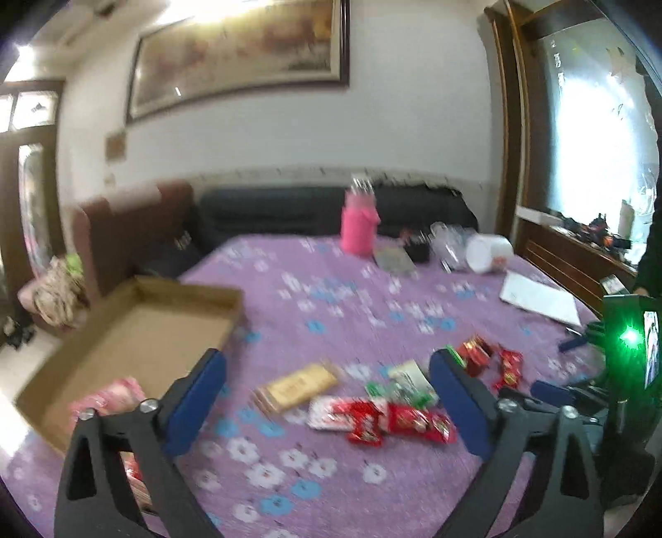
Locate the box with one point.
(137, 331)

Need to know the nearer one: the surface at (225, 281) or the surface at (250, 174).
The surface at (225, 281).

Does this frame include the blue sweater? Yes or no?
No.

